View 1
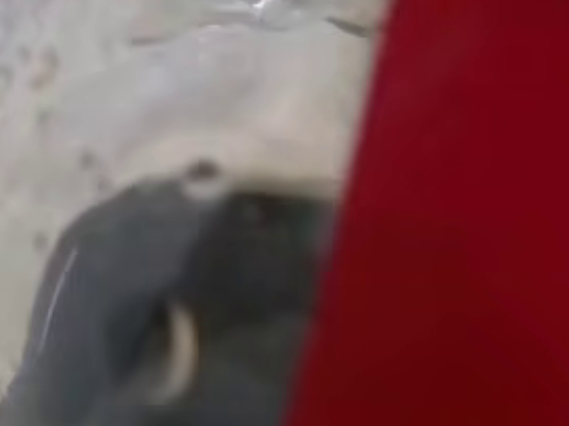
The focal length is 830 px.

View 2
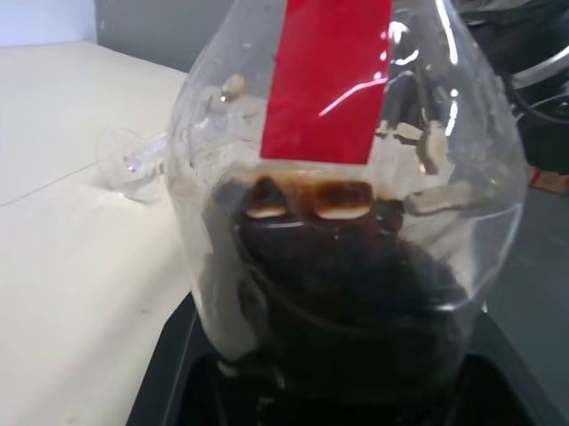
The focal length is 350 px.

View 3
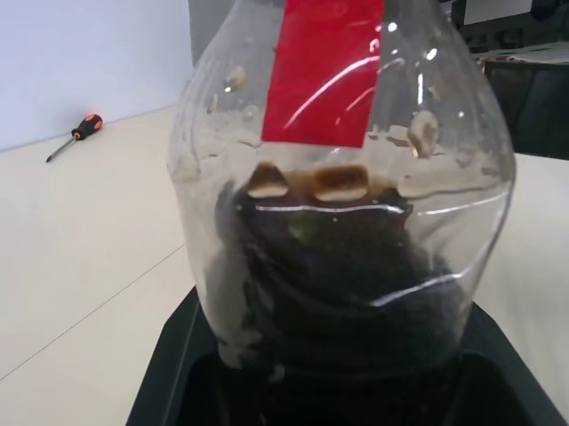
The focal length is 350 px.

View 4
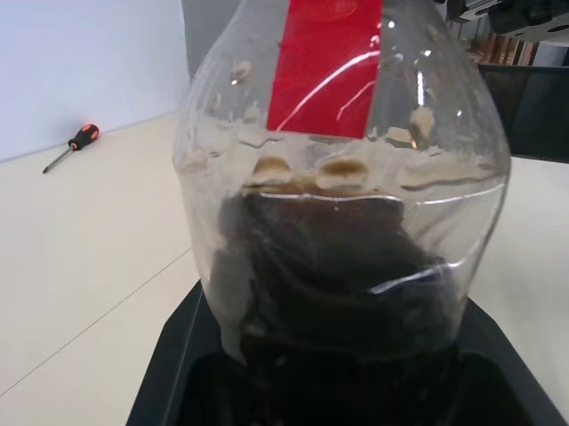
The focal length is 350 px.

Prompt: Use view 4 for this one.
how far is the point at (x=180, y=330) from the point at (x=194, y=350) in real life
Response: About 0.2 inches

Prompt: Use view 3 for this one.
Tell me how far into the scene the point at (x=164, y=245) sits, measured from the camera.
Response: About 12.1 inches

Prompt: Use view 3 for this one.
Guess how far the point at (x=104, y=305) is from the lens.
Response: About 9.7 inches

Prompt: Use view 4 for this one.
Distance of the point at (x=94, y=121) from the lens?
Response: About 23.6 inches

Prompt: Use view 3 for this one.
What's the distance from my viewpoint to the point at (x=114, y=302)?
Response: About 9.8 inches

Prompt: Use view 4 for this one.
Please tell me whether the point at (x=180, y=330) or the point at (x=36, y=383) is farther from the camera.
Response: The point at (x=36, y=383)

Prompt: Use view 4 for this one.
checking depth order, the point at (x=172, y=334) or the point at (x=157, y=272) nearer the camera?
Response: The point at (x=172, y=334)

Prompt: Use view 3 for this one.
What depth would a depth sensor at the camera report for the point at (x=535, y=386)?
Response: About 2.9 inches

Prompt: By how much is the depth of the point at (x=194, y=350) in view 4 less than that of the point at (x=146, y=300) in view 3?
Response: 7.4 inches

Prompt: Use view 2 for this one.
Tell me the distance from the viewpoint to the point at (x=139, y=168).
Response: About 13.5 inches

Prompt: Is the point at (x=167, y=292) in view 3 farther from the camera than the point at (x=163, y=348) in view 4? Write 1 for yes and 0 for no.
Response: 1

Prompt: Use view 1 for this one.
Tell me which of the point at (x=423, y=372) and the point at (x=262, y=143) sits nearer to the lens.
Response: The point at (x=423, y=372)

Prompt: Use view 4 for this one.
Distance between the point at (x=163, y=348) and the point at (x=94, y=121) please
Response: About 25.4 inches

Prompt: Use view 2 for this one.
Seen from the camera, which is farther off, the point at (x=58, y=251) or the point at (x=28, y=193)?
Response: The point at (x=28, y=193)

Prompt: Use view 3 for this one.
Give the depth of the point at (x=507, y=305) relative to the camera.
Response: About 9.2 inches

